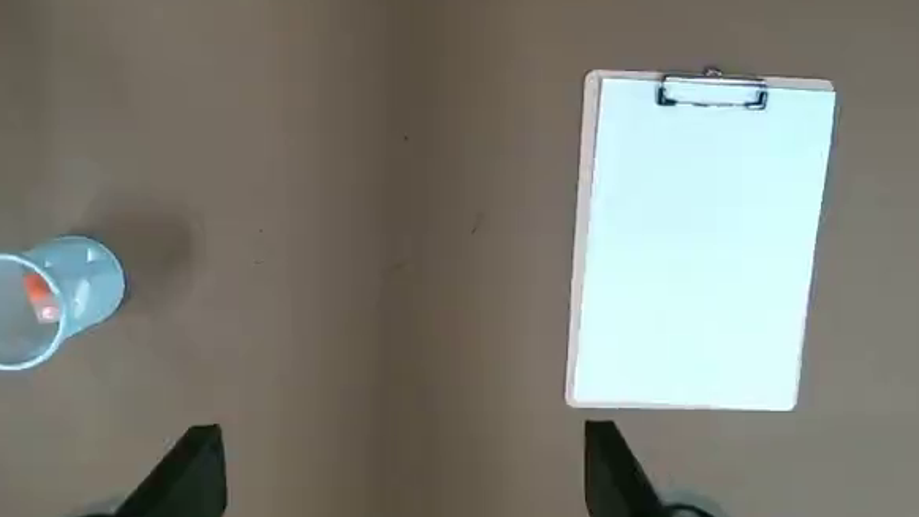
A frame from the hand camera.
Estimate the distance that separates the clipboard at x=703, y=168 and the blue cup at x=15, y=307.
A: 60.0 centimeters
B: 297.1 centimeters
C: 102.2 centimeters
D: 174.3 centimeters
A
Width of the clipboard at x=703, y=168 please.
A: 22.2 centimeters
B: 36.4 centimeters
A
Tell me the actual length of the clipboard at x=703, y=168.
A: 18.3 centimeters
B: 31.4 centimeters
B
Quick one: depth of the clipboard at x=703, y=168?
A: 55.1 centimeters
B: 27.3 centimeters
A
